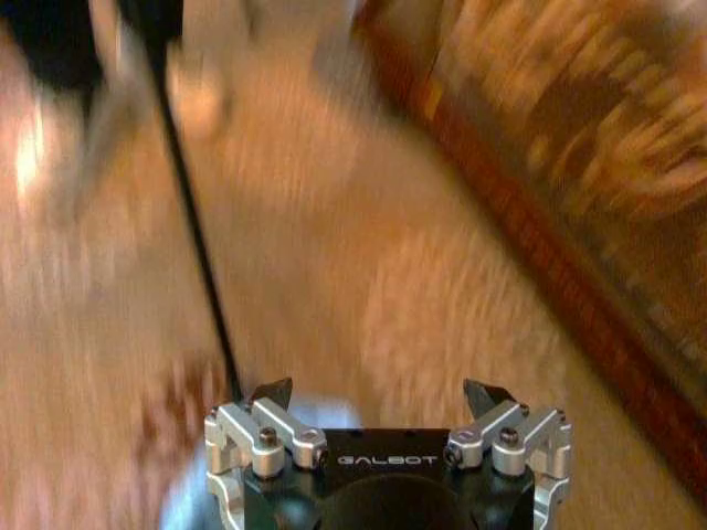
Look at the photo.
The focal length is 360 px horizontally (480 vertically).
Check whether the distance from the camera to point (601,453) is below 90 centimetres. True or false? True
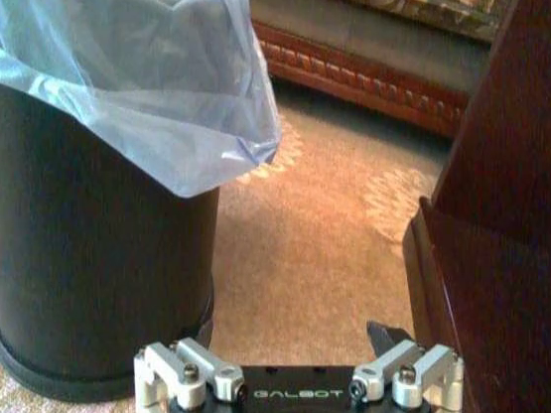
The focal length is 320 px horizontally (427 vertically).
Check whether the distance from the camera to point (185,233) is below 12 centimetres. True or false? False
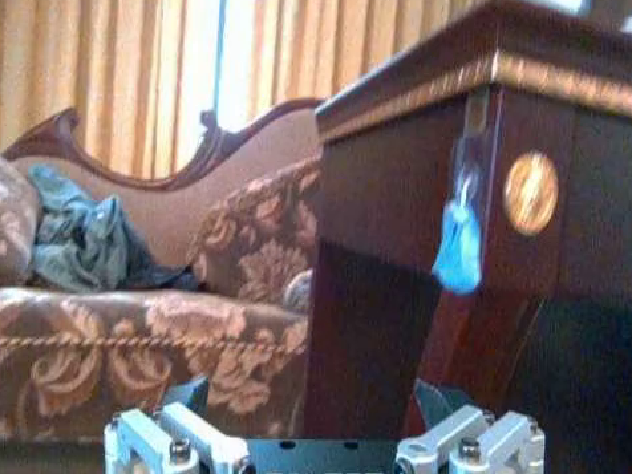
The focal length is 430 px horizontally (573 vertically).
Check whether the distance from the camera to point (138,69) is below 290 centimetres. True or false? True
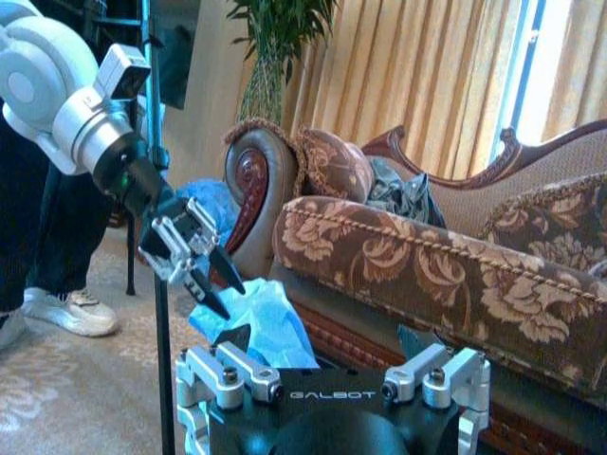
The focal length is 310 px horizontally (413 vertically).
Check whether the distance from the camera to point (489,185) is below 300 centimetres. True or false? True
